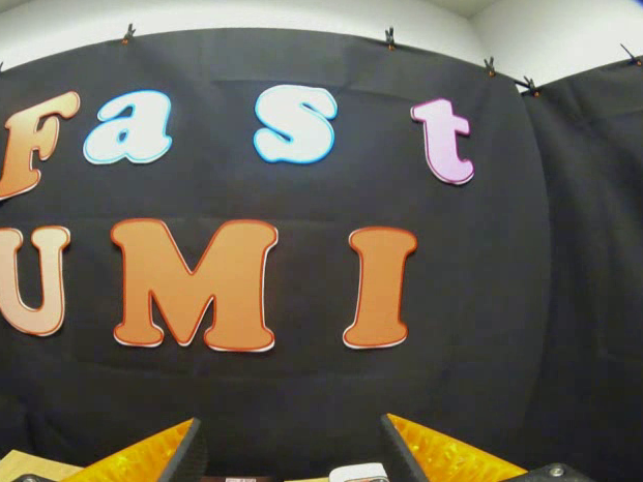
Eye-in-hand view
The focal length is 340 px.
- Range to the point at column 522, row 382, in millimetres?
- 795 mm
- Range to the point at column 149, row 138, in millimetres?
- 663 mm
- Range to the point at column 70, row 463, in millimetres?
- 521 mm
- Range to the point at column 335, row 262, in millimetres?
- 718 mm
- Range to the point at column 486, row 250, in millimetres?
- 808 mm
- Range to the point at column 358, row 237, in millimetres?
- 734 mm
